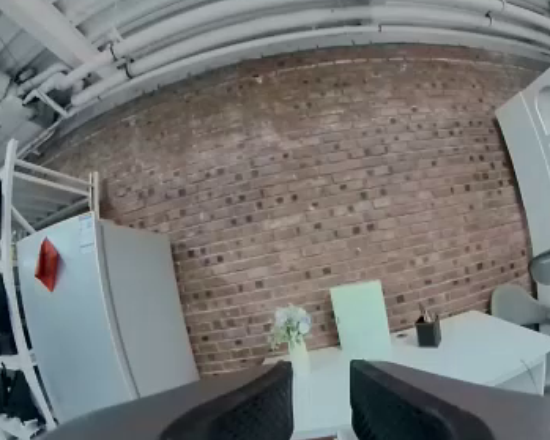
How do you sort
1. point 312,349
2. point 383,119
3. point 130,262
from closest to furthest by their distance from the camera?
point 130,262, point 312,349, point 383,119

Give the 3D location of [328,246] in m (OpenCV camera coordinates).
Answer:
(0.276, 0.137, 1.202)

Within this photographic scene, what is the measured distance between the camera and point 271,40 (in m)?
1.25

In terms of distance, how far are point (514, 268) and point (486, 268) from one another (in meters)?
0.25

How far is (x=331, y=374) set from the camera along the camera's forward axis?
0.82 m

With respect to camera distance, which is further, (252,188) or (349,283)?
(252,188)

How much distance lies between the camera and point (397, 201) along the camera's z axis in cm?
118.9

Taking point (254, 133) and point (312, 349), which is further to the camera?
point (254, 133)

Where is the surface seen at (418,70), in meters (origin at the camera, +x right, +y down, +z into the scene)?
(0.906, -1.037, 1.298)

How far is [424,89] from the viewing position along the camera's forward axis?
127.1 centimetres

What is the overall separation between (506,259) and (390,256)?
0.82 m

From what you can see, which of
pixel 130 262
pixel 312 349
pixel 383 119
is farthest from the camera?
pixel 383 119

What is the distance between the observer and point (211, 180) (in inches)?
52.70

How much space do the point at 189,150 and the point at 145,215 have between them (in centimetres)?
45.5

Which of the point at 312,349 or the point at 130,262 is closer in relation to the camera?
the point at 130,262

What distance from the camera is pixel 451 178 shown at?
45.90 inches

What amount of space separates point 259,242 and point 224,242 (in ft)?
0.62

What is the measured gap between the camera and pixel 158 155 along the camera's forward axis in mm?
1411

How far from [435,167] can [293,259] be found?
0.98 metres

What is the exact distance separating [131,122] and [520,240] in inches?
105.00

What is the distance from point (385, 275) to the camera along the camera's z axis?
1.14 m

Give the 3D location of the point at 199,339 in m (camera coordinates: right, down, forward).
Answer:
(-0.439, 0.653, 1.215)

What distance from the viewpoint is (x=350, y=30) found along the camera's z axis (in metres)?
1.22
